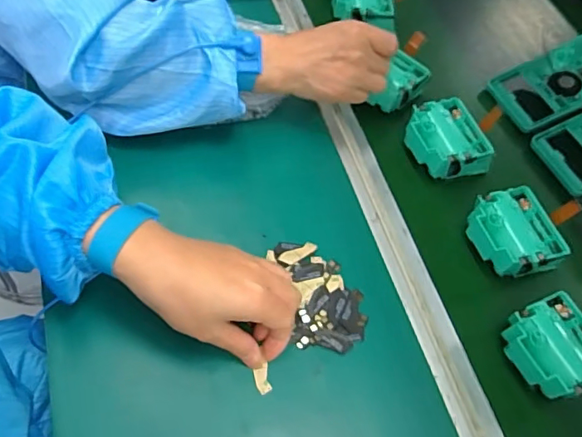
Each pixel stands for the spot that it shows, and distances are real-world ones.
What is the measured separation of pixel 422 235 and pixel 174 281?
0.28 meters

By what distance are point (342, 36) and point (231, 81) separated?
11.3 centimetres

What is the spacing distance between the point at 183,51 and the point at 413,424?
1.183 ft

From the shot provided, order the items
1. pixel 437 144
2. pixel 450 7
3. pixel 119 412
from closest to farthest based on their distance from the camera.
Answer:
pixel 119 412
pixel 437 144
pixel 450 7

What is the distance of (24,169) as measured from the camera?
0.32 metres

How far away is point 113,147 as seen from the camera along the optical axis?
47.6 centimetres

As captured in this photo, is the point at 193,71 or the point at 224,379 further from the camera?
the point at 193,71

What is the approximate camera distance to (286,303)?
0.37 meters

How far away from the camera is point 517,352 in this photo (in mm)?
416

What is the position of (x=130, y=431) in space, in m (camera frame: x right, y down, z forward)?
(-0.126, 0.167, 0.367)

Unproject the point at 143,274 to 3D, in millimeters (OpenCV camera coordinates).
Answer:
(-101, 38, 327)

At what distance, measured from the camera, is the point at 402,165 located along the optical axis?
549 mm

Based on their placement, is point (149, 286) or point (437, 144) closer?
point (149, 286)

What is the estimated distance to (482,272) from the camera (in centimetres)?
49.2

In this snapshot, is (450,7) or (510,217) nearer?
(510,217)

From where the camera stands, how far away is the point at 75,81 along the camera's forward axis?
40.8cm

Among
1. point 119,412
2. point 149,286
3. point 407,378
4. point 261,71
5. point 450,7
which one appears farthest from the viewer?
point 450,7

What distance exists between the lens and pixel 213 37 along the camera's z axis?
0.44m

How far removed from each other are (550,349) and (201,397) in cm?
27.7

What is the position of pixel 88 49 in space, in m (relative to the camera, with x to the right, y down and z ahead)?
(-0.168, -0.139, 0.405)

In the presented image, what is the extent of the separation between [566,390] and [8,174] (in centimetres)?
43.6

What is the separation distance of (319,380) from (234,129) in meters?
0.27

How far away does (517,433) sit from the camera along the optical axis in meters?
0.41
